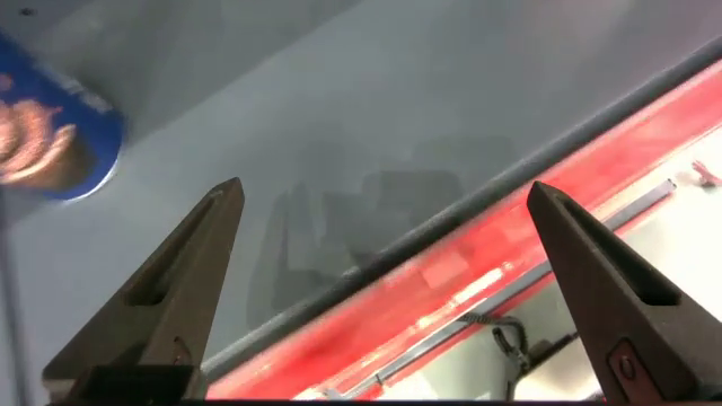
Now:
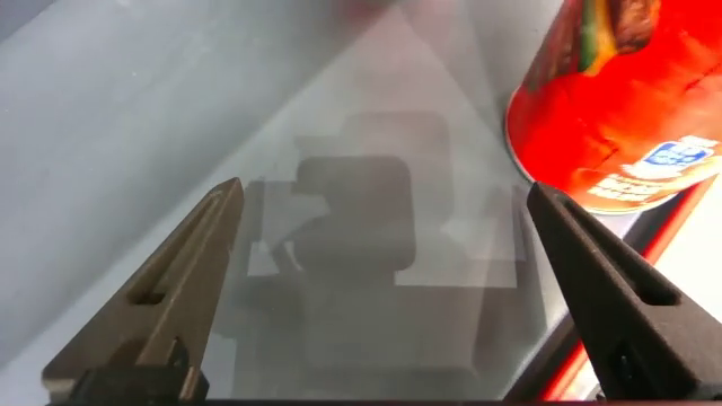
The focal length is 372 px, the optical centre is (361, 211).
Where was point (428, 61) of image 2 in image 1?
out of view
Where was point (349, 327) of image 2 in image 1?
[561, 27]
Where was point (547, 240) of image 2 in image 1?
on the gripper
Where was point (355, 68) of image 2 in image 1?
out of view
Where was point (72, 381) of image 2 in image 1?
on the gripper
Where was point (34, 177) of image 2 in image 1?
out of view
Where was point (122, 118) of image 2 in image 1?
out of view
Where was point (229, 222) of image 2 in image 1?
on the gripper
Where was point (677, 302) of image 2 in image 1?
on the gripper
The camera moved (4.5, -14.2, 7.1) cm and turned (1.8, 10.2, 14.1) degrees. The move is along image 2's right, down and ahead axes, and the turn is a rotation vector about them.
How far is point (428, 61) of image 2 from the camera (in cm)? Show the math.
Match in image 1: out of view, so can't triangulate
Estimated depth ~ 16.0 cm
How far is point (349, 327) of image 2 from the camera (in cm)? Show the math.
Match in image 1: (561, 27)
Lens distortion: small
Corrected for the turn = (561, 27) rotated by (-1.8, -10.2, -14.1) degrees = (437, 20)
Parallax in y = 20 - 327 = -307 px
Pixels from centre = 20 - 211 = -191 px
Depth = (focal length * move down - pixels from centre * move ahead) / parallax = (372 * (-14.2) - (-191) * 7.1) / (-307) = (-5282.4 - (-1356.1)) / (-307) = -3926.3 / (-307) = 12.8 cm
